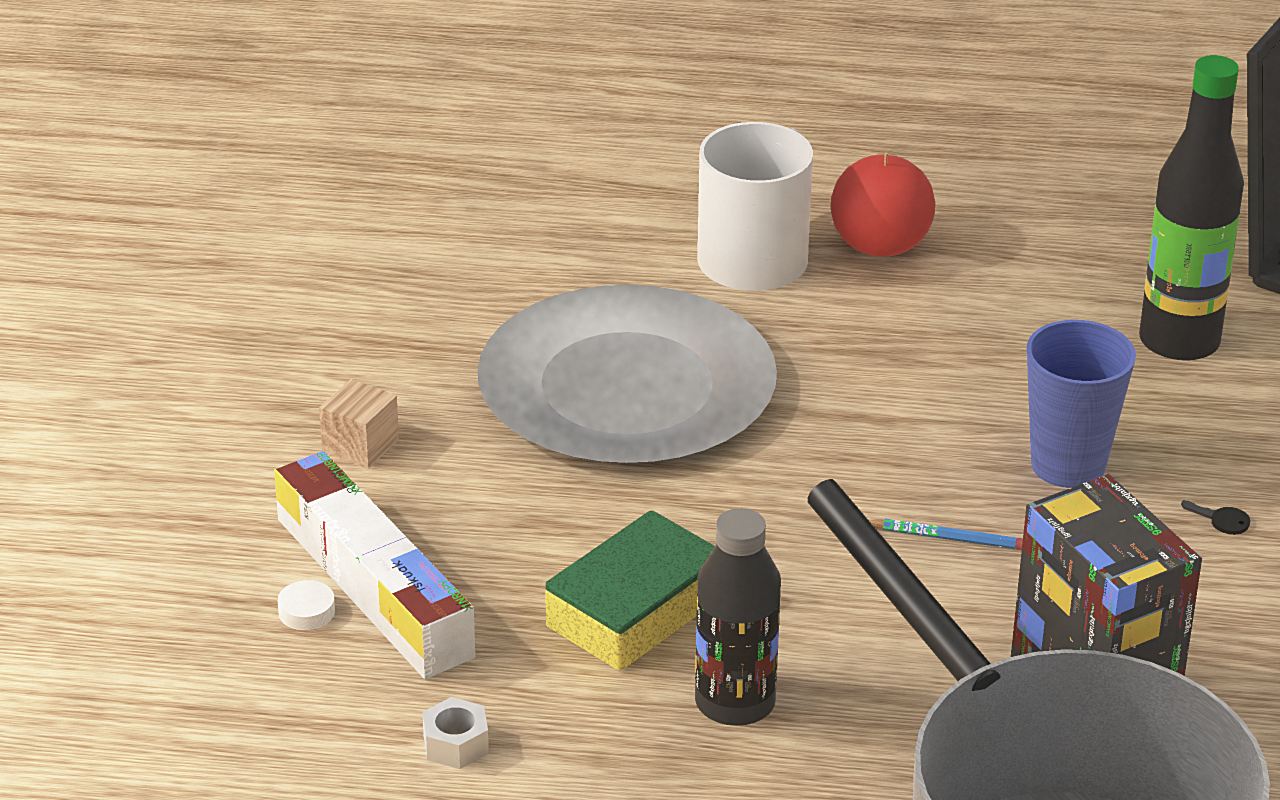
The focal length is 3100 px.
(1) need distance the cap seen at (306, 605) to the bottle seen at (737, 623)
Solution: Roughly 0.30 metres.
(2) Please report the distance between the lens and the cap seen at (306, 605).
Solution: The depth is 2.02 metres.
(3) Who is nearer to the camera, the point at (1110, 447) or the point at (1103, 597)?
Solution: The point at (1103, 597) is the nearer one.
